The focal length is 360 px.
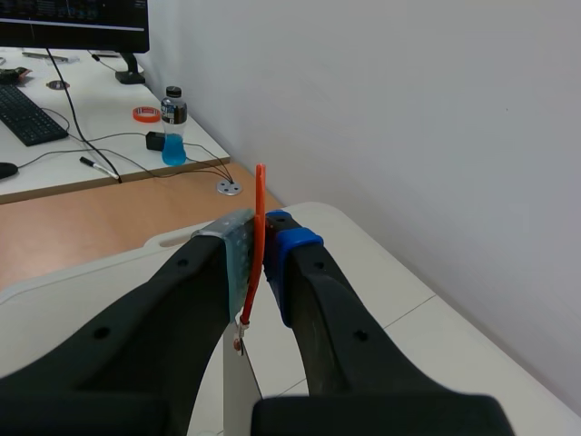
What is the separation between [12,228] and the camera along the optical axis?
0.747m

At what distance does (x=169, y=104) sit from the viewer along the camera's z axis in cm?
93.2

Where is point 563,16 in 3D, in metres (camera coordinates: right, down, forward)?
(0.334, -0.248, 0.437)

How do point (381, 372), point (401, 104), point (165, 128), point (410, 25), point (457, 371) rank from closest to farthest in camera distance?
1. point (381, 372)
2. point (457, 371)
3. point (410, 25)
4. point (401, 104)
5. point (165, 128)

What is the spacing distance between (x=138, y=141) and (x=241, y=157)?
322mm

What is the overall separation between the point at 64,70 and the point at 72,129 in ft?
1.671

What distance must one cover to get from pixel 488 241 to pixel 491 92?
236 millimetres

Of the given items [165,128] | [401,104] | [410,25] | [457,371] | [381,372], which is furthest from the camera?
[165,128]

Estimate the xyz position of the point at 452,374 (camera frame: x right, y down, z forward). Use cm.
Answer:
(19.7, 20.0, 44.2)

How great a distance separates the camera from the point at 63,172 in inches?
35.68

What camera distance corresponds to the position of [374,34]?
648 millimetres

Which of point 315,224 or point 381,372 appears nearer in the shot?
point 381,372

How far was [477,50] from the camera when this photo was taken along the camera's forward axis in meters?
0.522

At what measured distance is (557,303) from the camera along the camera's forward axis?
1.722 ft

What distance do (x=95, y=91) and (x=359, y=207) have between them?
1.118m

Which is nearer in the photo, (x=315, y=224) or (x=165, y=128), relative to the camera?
(x=315, y=224)

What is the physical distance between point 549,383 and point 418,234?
316 millimetres

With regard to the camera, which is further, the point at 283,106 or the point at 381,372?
the point at 283,106

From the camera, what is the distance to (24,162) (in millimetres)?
908

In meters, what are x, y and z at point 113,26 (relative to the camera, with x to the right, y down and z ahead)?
(-0.607, -0.626, 1.163)

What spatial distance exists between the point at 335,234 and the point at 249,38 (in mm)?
625

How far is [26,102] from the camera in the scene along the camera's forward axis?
1115mm

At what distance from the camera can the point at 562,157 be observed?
47.5 centimetres
